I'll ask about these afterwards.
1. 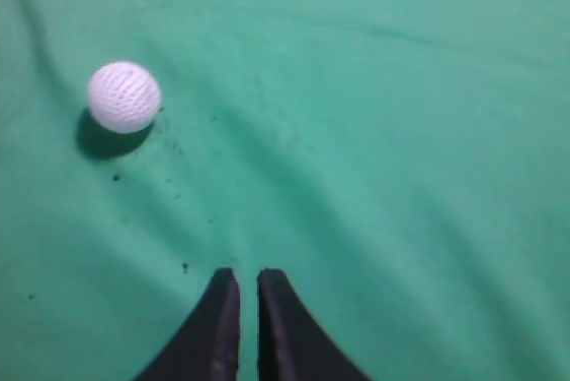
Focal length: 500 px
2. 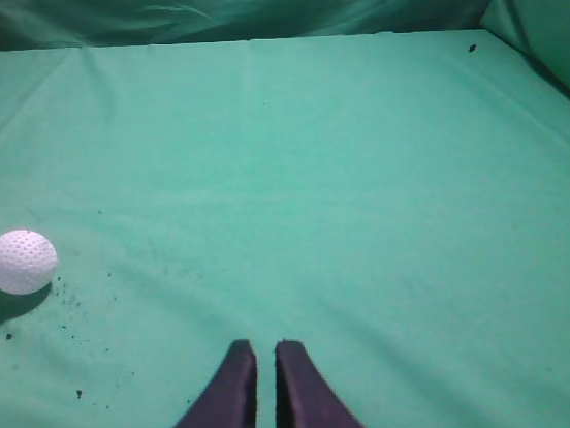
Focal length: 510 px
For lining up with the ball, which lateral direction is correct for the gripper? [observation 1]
left
